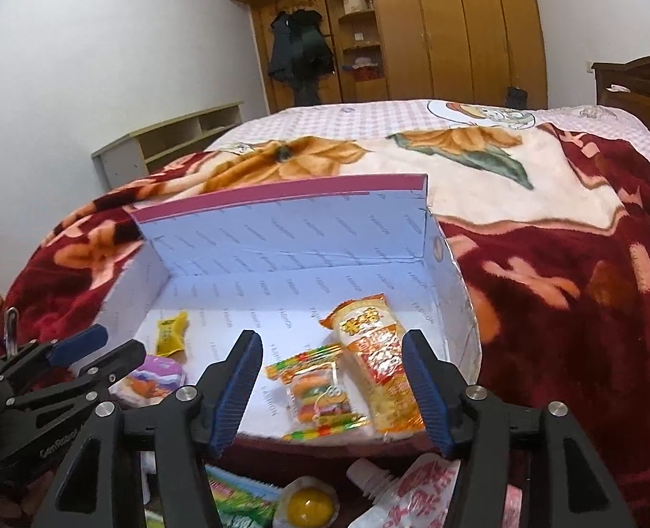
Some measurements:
Q1. Work out how far the spot at (488, 393) is from the camera's viewpoint. In metres, please.
A1. 0.070

Q2. The spot at (376, 313) and the spot at (328, 450): distance? In metres, please.
A2. 0.094

Q3. Estimate how far from the lens the spot at (376, 313) is. In metres, please.
A3. 0.188

Q4. Depth estimate for the spot at (431, 299), please. In metres, please.
A4. 0.214

Q5. Along the viewing direction, how far away is the spot at (292, 452)? In metres, please.
A5. 0.138

Q6. what is distance of the spot at (328, 450) to the camera
In metres, please.
A6. 0.121

Q7. If I'm looking through this camera, how far away is the spot at (199, 329)? In metres, please.
A7. 0.234

